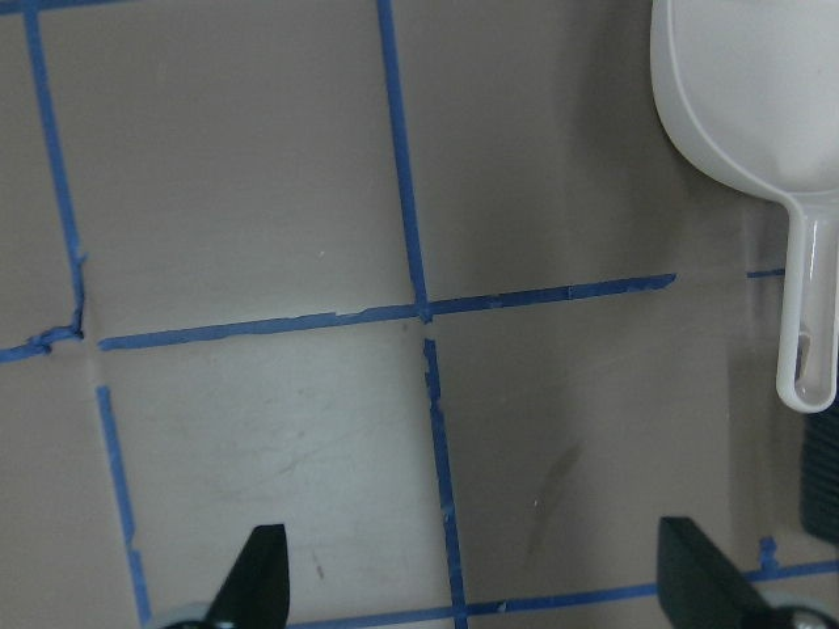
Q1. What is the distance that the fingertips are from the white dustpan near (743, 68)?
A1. I'd put it at 411 mm.

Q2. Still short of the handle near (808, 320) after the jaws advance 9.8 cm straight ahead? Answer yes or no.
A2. yes

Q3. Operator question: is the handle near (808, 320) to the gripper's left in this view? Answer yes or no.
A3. no

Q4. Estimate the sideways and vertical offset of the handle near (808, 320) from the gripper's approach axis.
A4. The gripper should go 221 mm to the right and 31 mm up.

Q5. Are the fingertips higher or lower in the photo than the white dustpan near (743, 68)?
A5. In the photo, the fingertips appear lower than the white dustpan near (743, 68).

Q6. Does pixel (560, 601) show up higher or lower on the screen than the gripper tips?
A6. Pixel (560, 601) is lower in the image.

